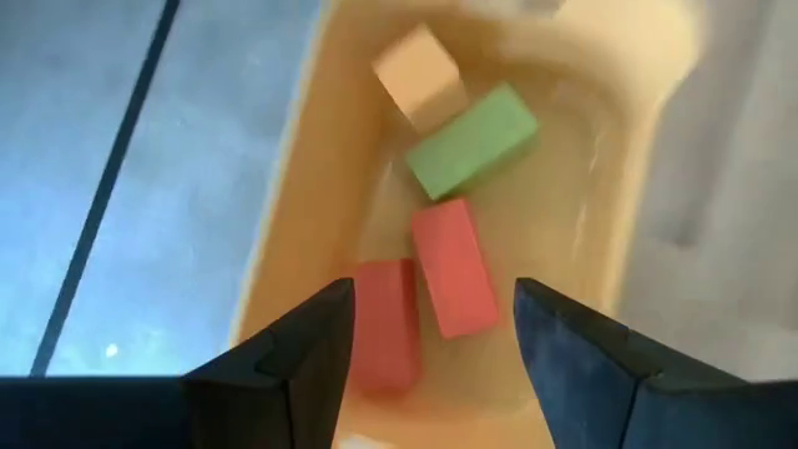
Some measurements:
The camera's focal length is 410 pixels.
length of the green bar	5.9 cm.
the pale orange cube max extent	4.2 cm.
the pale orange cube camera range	16.9 cm.
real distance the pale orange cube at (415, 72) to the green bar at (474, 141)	4.2 cm.
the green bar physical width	2.7 cm.
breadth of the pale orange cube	3.0 cm.
